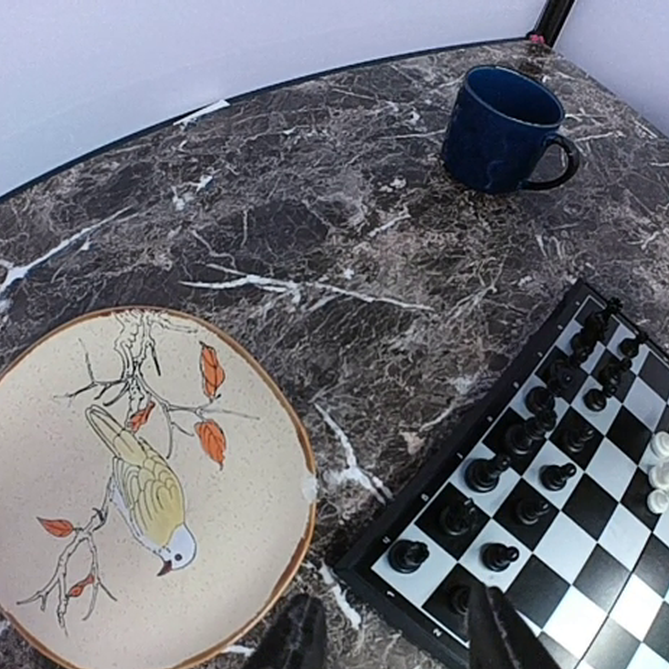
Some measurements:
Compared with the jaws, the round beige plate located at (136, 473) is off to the left.
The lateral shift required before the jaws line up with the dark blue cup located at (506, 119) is 8.7 centimetres right.
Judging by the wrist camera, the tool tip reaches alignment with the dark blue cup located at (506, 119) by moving up.
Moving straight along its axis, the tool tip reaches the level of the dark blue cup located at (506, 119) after 32.0 centimetres.
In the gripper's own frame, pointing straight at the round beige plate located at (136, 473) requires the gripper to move down.
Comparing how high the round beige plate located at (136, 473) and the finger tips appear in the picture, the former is higher.
